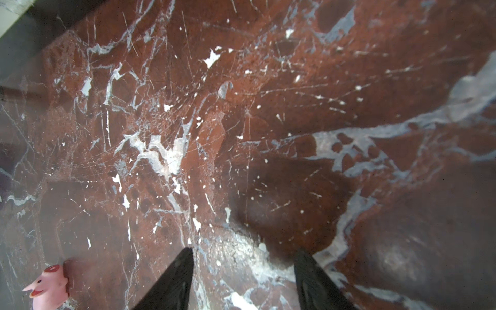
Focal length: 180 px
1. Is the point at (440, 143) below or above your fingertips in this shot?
The point at (440, 143) appears above the fingertips in the shot.
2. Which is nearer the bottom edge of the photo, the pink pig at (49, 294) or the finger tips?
The pink pig at (49, 294) is closer to the bottom edge than the finger tips.
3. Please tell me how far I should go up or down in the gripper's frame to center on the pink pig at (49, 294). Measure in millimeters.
Go 134 mm down.
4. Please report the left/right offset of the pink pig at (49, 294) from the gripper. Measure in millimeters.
Should be 218 mm to the left.
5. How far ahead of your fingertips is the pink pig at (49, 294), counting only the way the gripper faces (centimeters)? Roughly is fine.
Approx. 5 cm.
